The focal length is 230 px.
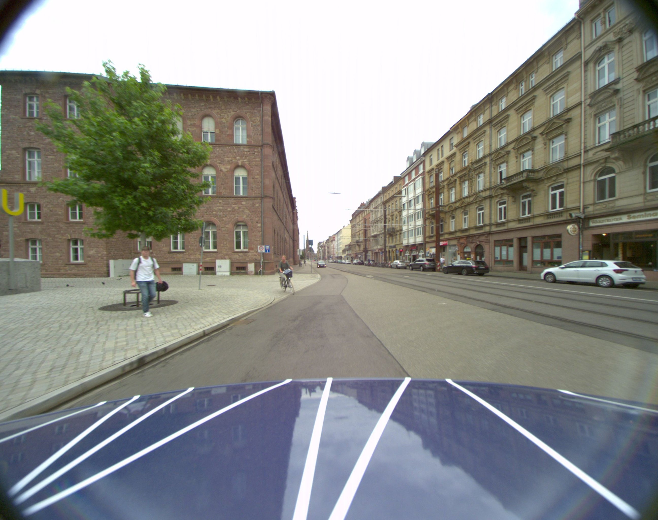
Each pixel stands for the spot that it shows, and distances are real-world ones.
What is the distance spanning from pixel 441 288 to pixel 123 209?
512 inches

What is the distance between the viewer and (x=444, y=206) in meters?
32.8

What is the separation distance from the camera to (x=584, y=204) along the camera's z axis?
54.3ft

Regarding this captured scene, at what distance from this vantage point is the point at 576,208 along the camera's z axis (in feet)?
55.9

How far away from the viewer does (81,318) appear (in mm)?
6436

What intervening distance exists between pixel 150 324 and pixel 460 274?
2379cm

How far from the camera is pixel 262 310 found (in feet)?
25.7

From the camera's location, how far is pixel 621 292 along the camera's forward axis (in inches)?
412

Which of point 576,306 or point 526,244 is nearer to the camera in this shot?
point 576,306

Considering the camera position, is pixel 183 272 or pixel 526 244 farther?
pixel 526 244

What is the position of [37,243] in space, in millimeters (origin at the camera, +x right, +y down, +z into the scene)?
(-22749, -1508, 17974)

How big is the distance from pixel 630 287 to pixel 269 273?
22.9 meters

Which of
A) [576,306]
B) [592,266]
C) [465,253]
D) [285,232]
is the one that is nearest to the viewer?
[576,306]

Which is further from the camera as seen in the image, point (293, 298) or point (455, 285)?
point (455, 285)

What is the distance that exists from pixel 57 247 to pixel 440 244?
35722 millimetres

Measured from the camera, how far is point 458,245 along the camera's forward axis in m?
30.1

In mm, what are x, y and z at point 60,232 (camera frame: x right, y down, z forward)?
(-20190, -2223, 17310)

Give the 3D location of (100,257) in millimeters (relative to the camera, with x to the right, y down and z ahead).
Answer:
(-17540, -378, 17622)

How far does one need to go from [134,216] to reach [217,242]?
18.4 metres

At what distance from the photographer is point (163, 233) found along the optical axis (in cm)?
726

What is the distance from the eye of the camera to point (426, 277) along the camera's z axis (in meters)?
17.9

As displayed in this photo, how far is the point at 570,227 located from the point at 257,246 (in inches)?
953

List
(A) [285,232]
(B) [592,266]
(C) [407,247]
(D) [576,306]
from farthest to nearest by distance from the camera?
(C) [407,247] → (A) [285,232] → (B) [592,266] → (D) [576,306]
